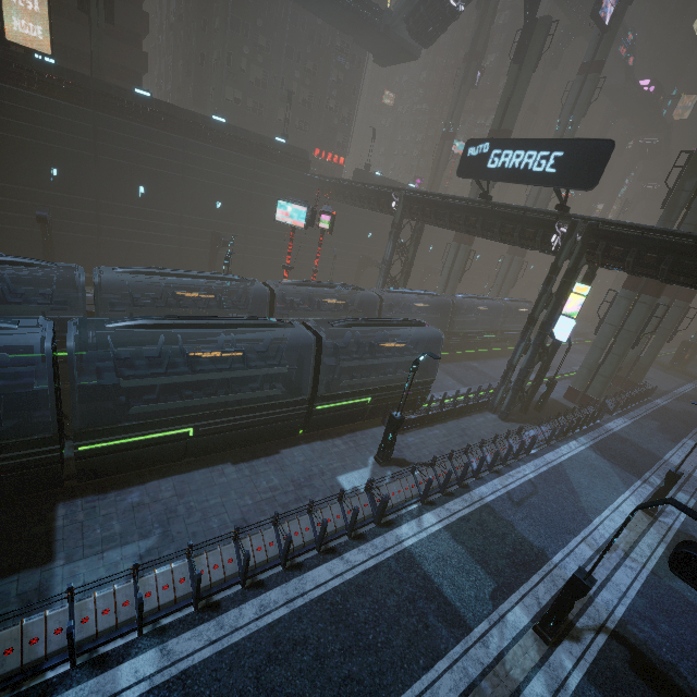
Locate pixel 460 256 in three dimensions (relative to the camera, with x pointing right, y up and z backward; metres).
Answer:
(11.20, 9.23, -34.97)

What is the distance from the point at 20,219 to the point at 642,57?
117m

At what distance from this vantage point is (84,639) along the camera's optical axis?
747 centimetres

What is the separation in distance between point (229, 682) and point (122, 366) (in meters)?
9.38

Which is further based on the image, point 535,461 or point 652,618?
point 535,461

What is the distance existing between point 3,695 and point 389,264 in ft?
92.8

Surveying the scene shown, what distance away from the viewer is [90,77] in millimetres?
24984

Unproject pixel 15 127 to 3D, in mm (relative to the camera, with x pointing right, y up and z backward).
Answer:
(-22092, 14644, -23141)

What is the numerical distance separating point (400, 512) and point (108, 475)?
403 inches

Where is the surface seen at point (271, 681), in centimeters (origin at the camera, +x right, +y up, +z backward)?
(-171, -743, -778)

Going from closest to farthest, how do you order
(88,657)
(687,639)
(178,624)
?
(88,657)
(178,624)
(687,639)

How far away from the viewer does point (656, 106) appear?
64688 millimetres

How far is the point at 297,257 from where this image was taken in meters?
38.9

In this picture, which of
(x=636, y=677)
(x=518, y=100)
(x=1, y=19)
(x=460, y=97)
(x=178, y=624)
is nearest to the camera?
(x=178, y=624)

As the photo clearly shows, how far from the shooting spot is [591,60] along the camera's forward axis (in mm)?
34094

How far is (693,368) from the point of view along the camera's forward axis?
51.0 meters

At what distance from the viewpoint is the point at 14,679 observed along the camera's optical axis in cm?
679

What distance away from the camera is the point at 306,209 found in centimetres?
2316

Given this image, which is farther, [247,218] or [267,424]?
[247,218]

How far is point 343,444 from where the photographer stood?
16.0 m

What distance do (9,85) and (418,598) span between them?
3629 cm

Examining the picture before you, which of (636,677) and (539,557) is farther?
(539,557)

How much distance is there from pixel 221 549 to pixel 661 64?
4899 inches
